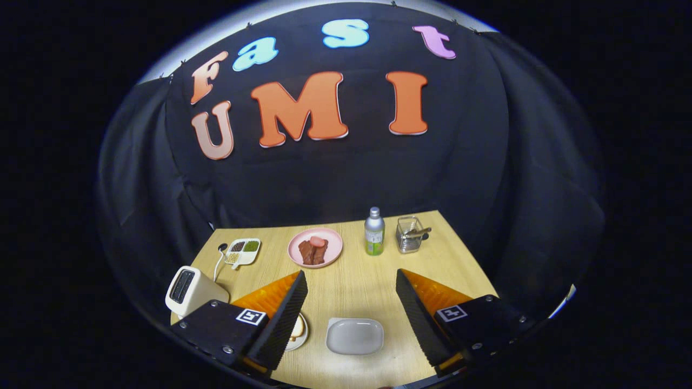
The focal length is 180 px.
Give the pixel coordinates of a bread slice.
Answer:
(297, 327)

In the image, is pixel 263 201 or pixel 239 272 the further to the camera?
pixel 263 201

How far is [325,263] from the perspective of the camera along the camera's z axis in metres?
0.544

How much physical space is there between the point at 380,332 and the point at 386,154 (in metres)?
0.680

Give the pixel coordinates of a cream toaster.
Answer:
(189, 289)

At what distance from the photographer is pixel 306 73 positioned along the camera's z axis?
1.567 ft

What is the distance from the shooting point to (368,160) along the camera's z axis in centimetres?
68.2

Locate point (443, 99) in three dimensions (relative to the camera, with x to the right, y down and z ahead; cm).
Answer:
(36.1, -46.2, 51.4)

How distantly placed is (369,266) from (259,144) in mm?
707

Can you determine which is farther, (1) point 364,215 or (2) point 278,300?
(1) point 364,215

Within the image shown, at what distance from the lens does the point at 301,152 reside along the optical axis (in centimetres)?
67.7

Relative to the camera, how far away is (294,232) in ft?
2.479

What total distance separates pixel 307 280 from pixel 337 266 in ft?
0.381

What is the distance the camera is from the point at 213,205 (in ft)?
2.989

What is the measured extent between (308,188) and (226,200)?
0.573 metres

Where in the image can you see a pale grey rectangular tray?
(354, 336)

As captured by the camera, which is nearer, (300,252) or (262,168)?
(300,252)

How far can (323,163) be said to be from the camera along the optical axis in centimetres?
70.1

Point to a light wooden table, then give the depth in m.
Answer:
[357,281], 0.493 m

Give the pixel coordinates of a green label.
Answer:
[374,232]

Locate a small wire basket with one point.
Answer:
[409,234]

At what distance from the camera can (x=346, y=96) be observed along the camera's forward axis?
541 mm

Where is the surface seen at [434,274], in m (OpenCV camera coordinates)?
(0.265, 0.267, 0.476)
